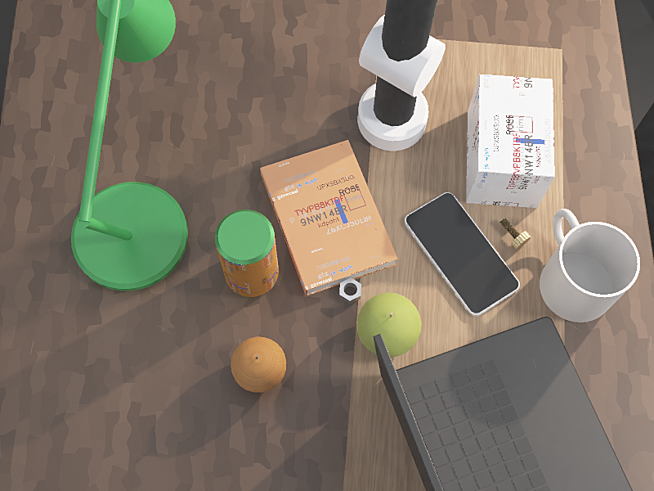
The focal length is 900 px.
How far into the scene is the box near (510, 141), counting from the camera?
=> Roughly 1.07 m
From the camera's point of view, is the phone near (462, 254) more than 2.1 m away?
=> No
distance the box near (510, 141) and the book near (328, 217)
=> Roughly 0.24 m
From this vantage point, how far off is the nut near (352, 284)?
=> Roughly 1.09 m
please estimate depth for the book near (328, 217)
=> Roughly 1.11 m
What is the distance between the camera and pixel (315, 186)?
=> Roughly 1.12 m
